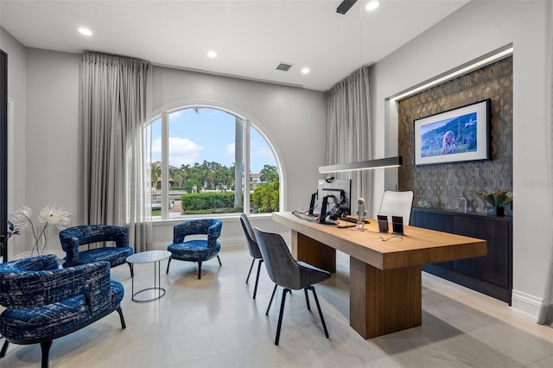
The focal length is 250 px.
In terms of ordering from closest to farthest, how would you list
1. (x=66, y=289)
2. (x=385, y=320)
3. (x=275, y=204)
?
1. (x=66, y=289)
2. (x=385, y=320)
3. (x=275, y=204)

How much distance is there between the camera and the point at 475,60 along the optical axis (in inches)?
111

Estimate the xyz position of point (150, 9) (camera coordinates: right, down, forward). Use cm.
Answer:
(-148, -206, 293)

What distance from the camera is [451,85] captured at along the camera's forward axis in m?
3.34

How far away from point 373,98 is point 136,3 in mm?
3643

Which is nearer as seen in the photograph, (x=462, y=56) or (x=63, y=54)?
(x=462, y=56)

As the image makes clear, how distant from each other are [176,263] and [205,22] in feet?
11.2

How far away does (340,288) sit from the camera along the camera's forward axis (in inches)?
114

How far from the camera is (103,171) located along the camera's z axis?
3.93m

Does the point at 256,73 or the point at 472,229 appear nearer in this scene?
the point at 472,229

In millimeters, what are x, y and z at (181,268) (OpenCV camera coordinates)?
(-1360, 1211, 3576)

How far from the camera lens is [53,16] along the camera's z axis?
10.1ft

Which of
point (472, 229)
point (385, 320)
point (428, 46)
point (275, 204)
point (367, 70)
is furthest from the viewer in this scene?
point (275, 204)

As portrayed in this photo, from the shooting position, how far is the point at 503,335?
1.99 m

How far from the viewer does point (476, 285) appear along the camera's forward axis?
2770 mm

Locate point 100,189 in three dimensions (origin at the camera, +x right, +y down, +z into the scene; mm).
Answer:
(-2753, 88, 3896)

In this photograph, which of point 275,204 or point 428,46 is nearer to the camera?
point 428,46

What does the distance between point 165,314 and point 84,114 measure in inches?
133

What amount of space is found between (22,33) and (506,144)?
20.5ft

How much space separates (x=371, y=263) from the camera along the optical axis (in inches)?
65.7

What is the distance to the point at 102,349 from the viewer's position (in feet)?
6.07

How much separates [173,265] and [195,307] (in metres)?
1.41

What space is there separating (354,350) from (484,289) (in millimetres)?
1891
